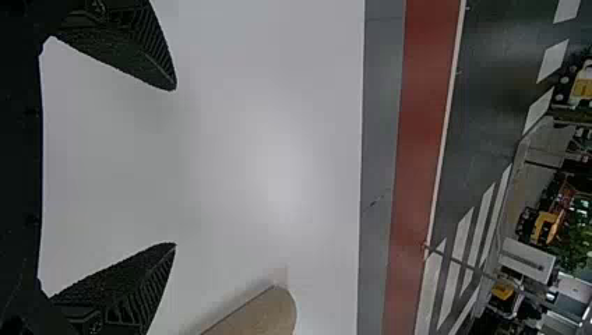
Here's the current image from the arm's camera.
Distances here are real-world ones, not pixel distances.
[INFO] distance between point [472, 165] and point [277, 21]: 13.9 feet
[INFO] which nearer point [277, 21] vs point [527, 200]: point [277, 21]
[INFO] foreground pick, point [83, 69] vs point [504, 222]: point [83, 69]
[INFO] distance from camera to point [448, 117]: 9.4 feet
